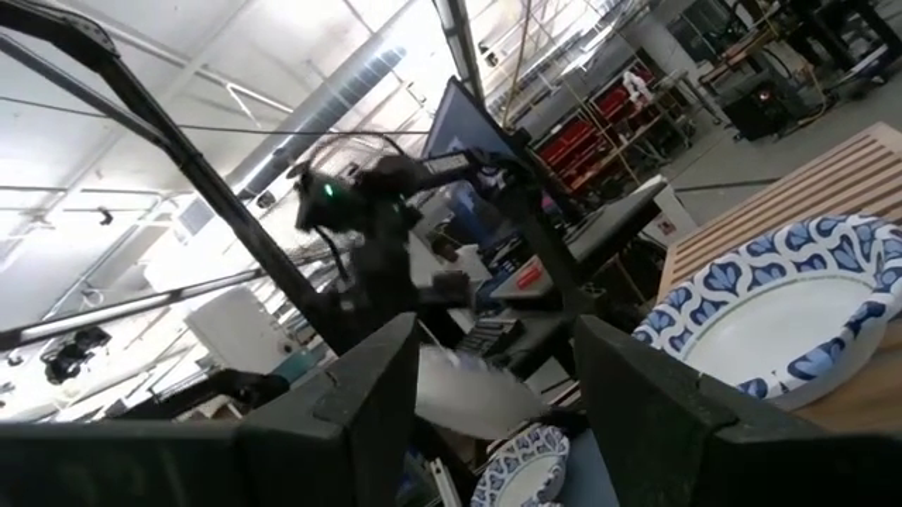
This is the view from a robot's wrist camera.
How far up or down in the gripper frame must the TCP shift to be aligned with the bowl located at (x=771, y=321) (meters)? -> Down by 0.103m
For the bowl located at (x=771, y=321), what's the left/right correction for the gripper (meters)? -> Right by 0.216m
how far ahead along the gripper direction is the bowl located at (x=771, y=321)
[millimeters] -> 195mm
